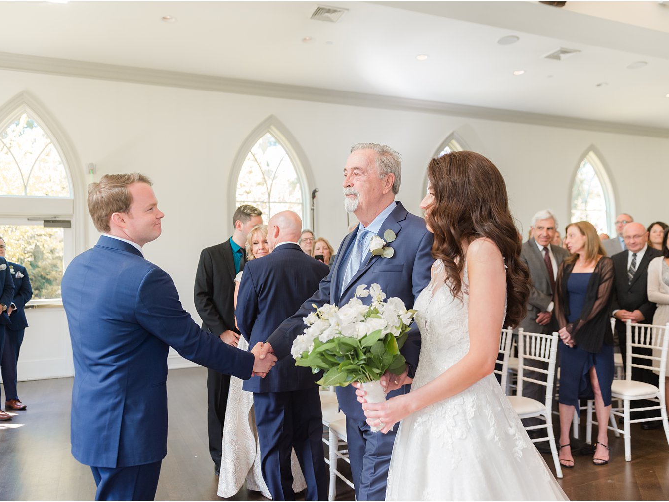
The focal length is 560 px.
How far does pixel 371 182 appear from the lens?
2.44 m

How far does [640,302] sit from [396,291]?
3883 millimetres

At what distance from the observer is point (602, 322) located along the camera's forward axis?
165 inches

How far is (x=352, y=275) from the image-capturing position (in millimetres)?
2378

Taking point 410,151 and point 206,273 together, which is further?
point 410,151

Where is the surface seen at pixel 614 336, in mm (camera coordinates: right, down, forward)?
(2725, 833, 5403)

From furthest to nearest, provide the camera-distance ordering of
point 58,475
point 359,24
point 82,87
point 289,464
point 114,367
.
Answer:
point 82,87 > point 359,24 > point 58,475 > point 289,464 > point 114,367

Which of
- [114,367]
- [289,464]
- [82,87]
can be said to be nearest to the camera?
[114,367]

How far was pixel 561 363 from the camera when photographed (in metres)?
4.29

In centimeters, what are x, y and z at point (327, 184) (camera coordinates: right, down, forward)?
(-11, -110, 925)

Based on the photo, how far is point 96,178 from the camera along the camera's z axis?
7704 millimetres

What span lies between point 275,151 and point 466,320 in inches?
301

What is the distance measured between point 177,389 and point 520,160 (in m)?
7.67

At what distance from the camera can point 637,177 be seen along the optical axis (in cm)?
1197

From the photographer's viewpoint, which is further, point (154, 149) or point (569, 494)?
point (154, 149)

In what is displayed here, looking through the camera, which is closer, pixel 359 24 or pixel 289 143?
pixel 359 24

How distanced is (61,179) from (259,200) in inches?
114

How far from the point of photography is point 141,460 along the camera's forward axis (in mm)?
2018

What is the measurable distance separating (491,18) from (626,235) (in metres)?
2.48

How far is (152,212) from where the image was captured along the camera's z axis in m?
2.23

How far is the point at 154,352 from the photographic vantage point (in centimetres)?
213

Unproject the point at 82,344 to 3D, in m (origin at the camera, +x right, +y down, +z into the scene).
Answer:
(-0.93, 0.35, 2.07)

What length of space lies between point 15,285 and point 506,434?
230 inches
